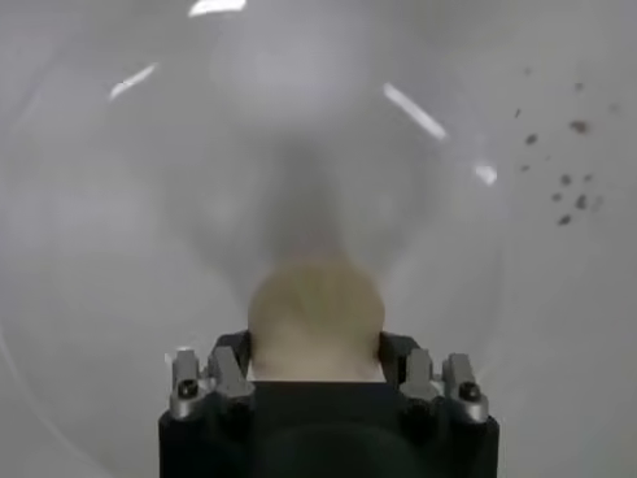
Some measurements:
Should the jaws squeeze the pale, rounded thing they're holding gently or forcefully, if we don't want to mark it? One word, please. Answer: Gently
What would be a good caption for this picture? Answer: A black gripper holds a pale, rounded object above a glossy, light grey surface.
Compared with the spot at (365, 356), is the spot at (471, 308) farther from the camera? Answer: Yes
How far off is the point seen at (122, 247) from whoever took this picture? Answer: 25.9cm
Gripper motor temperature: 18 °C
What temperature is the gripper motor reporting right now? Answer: It reads 18 °C.
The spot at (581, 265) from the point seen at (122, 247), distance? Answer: 32.4cm
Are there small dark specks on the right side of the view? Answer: Yes, a scattering of small dark specks is visible on the right.
